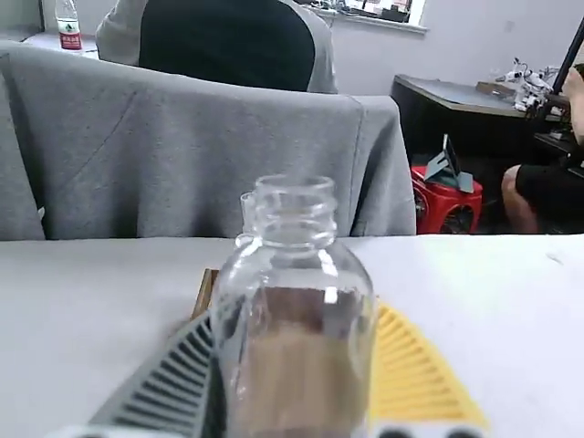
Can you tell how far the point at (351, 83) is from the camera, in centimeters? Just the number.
239.3
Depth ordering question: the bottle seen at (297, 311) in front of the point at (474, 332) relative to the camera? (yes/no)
yes
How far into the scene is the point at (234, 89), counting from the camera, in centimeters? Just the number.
43.7
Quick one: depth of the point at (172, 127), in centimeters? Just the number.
44.5
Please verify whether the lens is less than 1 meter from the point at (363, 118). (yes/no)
yes
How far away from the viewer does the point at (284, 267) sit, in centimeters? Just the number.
9.0
